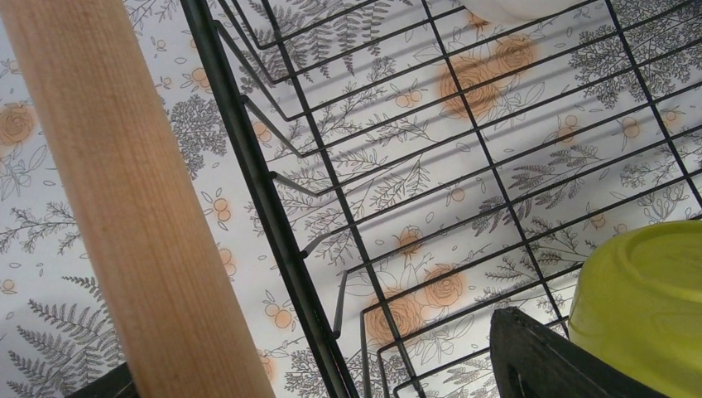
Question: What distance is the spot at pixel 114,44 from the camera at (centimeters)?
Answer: It's about 6.1 centimeters away.

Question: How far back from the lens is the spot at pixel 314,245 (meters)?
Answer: Around 0.231 meters.

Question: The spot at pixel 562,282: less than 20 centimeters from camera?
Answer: no

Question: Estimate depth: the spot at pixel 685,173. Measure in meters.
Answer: Looks like 0.253 meters.

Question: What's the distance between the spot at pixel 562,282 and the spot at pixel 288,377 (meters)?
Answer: Roughly 0.204 meters.

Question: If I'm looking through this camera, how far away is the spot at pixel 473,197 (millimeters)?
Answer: Around 254 millimeters.

